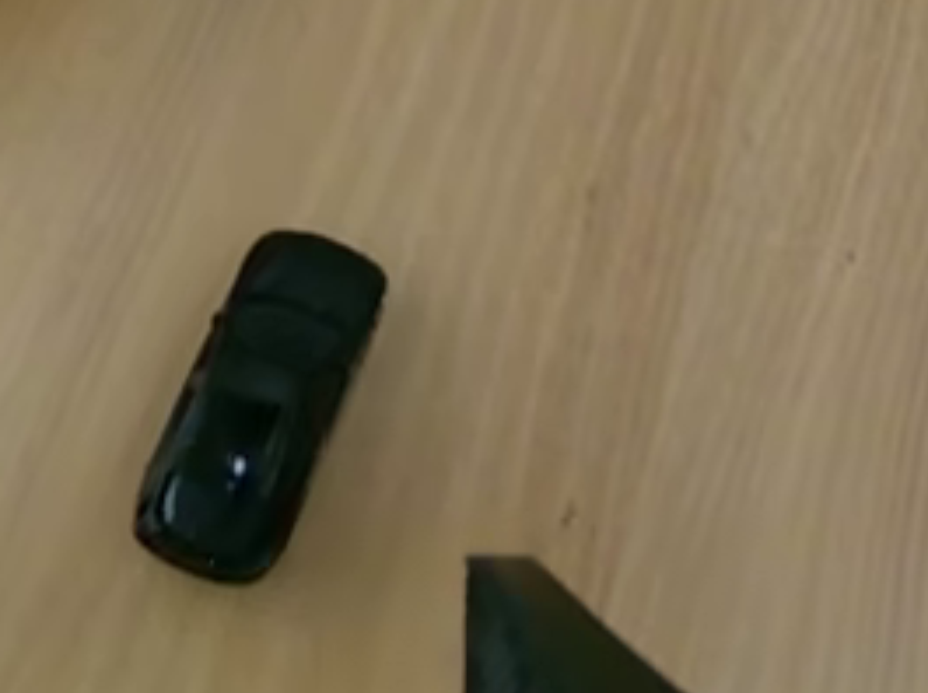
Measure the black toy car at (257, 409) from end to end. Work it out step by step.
True size ≈ 6.7 cm
Edges: (187, 573), (331, 239)
Size in the image = √((331 − 187)² + (573 − 239)²) = 364 px
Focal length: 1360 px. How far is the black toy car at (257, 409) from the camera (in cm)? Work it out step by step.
Distance = focal length × true size / size in the image = 1360 × 6.7 / 364 = 25.0 cm
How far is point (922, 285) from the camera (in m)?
0.267
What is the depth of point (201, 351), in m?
0.248
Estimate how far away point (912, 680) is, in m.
0.238
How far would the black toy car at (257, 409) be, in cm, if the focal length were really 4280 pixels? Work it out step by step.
Distance = focal length × true size / size in the image = 4280 × 6.7 / 364 = 78.8 cm
